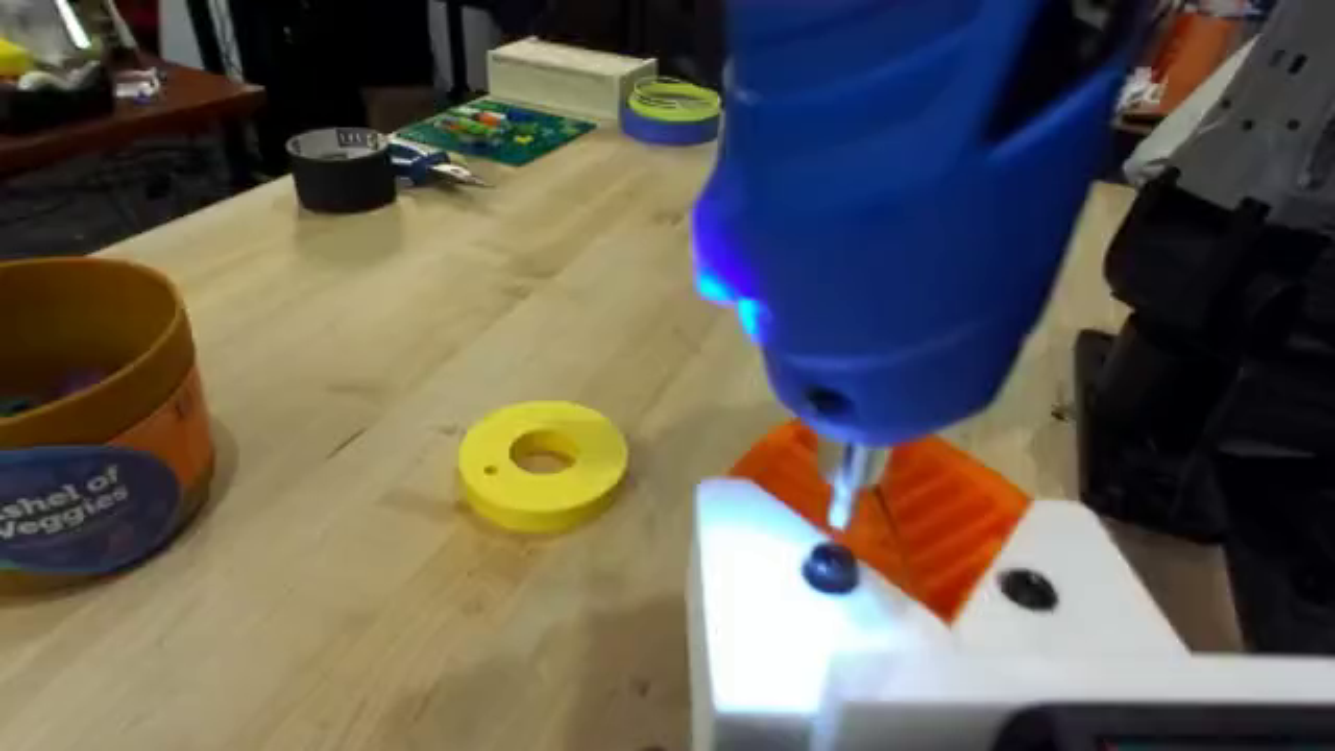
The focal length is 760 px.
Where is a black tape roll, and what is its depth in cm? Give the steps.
Pixel: (343, 170)
Opposite edges: (292, 176), (391, 164)
Apparent span = sqrt((391 - 292)**2 + (176 - 164)**2) = 100 px
Physical span ~ 8.3 cm
Depth = focal length * physical span / apparent span = 760 * 8.3 / 100 = 63.1 cm
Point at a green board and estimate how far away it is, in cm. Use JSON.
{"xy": [497, 132], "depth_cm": 85.1}
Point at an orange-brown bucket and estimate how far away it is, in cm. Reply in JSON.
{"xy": [86, 426], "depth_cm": 29.3}
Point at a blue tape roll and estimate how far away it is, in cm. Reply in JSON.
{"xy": [670, 130], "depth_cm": 85.7}
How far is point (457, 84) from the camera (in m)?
4.02
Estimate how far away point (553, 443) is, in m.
0.42
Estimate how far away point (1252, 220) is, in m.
0.34
